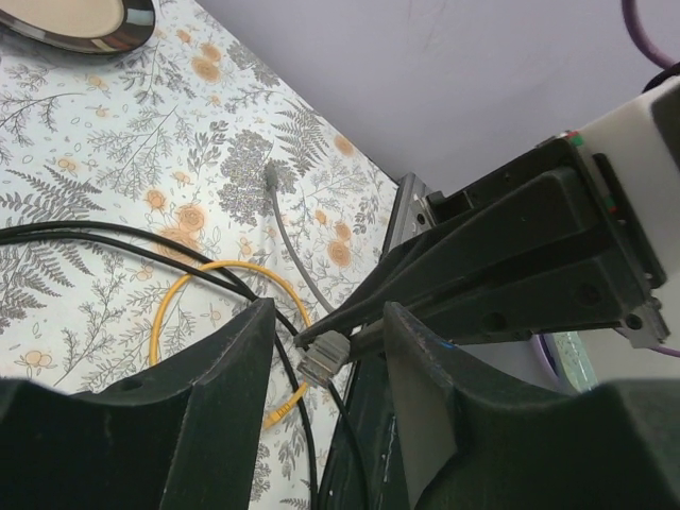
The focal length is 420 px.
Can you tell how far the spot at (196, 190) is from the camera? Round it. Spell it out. Forty-six centimetres.
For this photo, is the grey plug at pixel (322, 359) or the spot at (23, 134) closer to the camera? The grey plug at pixel (322, 359).
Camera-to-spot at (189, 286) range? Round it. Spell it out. Forty centimetres.
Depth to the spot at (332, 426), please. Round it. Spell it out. Forty-three centimetres.
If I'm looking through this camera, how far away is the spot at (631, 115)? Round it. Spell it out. Thirteen centimetres.
